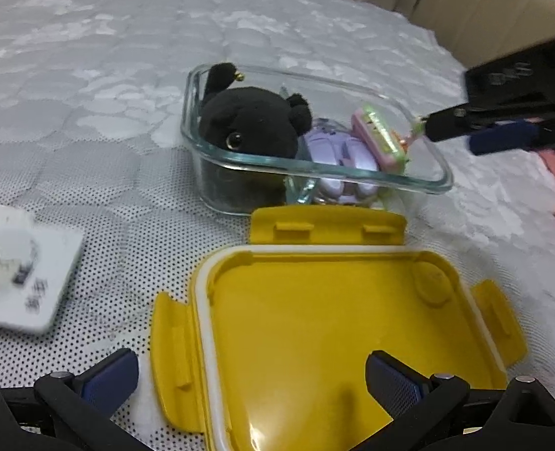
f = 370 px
Input: Work out how far the quilted cover seen at (49, 81) is from the camera's viewpoint. In m, please. Digits only.
Output: 0.311
Input: distance from camera to the yellow lid seen at (329, 327)? In m, please. Digits only.
Output: 0.196
Input: Report the depth difference of the purple toy seen at (343, 149) with respect to the point at (215, 426). In m, please. Digits only.
Output: 0.132
Input: depth of the black plush seen at (247, 125)
In m, please. Digits only.
Output: 0.218
Input: Do you think the point at (538, 404) or the point at (534, 282) is closer to the camera?
Output: point at (538, 404)
